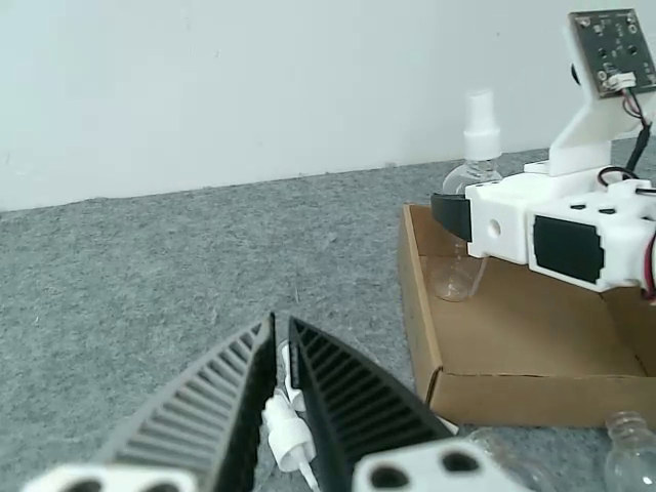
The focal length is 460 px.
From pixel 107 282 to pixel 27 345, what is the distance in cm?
7.0

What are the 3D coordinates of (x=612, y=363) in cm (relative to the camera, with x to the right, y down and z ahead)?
(18.7, 7.6, 30.4)

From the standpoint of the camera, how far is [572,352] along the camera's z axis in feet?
1.02

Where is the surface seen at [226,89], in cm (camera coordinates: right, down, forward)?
(-9.3, -14.5, 42.6)

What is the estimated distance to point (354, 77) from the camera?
0.45 meters

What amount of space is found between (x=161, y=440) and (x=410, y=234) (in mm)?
267

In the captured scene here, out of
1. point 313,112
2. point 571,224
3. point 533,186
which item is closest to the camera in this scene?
point 571,224

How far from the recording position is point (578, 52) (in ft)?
0.70

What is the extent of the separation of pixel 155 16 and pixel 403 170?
0.28 meters

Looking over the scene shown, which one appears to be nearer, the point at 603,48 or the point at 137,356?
the point at 603,48

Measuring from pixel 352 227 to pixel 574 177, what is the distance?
214 millimetres

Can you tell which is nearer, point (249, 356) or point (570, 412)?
point (249, 356)

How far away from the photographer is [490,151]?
292 mm

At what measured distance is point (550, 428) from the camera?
0.27 m

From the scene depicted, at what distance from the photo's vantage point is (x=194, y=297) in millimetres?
351

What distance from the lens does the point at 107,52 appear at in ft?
1.27

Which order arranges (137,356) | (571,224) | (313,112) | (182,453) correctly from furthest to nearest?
(313,112), (137,356), (571,224), (182,453)

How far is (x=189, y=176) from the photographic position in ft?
1.54

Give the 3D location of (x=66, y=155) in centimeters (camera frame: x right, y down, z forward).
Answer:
(-24.1, -8.5, 43.0)

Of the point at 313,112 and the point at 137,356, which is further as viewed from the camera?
the point at 313,112

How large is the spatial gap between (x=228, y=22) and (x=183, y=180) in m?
0.16

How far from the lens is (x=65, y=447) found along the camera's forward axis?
25.9cm

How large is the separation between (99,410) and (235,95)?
28.8 cm
